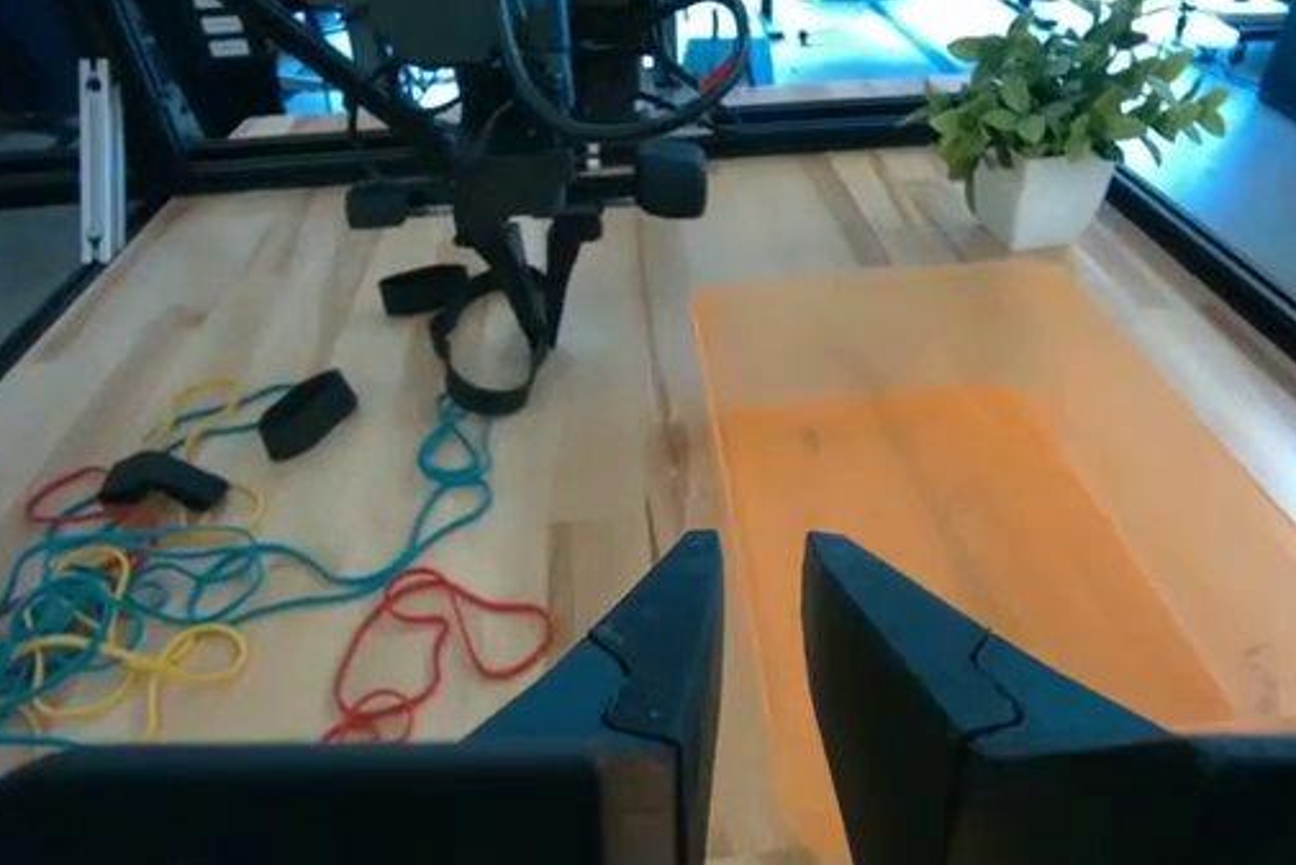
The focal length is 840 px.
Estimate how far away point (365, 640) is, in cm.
32.9
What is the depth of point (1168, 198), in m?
0.579
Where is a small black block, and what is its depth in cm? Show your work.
Pixel: (316, 406)
Edge pixels: (265, 446), (347, 384)
Size in pixels = √((347 − 265)² + (446 − 384)²) = 103 px
True size ≈ 5.0 cm
Depth = focal length × true size ÷ size in pixels = 840 × 5.0 ÷ 103 = 40.8 cm
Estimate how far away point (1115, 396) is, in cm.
37.0
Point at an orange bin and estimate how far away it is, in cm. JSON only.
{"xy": [953, 424], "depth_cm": 42.2}
